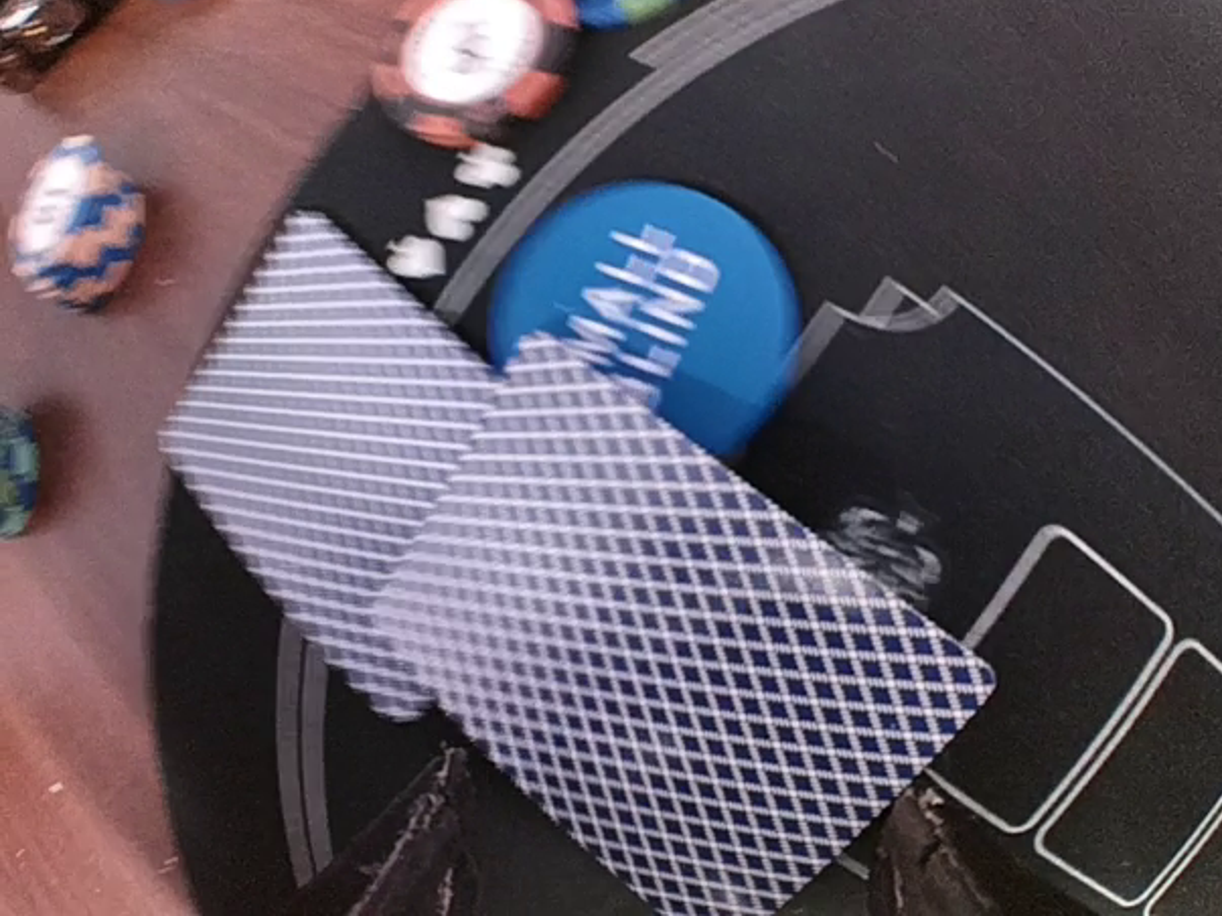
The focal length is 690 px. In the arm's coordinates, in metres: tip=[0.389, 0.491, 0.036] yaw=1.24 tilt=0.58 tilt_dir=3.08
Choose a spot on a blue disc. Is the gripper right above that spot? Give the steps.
Blue disc: at (639, 309)
Where the gripper would land: (669, 792)
Offset right in the image ≈ -0.004 m
Offset up in the image ≈ 0.075 m
Image right, in the arm's axes = (cos(yaw), sin(yaw)) = (cos(1.24), sin(1.24)) = (0.325, 0.946)
Image up, in the arm's axes = (-sin(yaw), cos(yaw)) = (-0.946, 0.325)
Move = offset right * image right + offset up * image up = -0.004 * (0.325, 0.946) + 0.075 * (-0.946, 0.325) = (-0.072, 0.021) m
Target = tip + move = (0.389, 0.491) + (-0.072, 0.021) = (0.317, 0.512) m
Distance to move = sqrt((-0.072)^2 + 0.021^2) = 0.075 m
Lined up (within 0.02 m)? 0.075 >= 0.02, so no
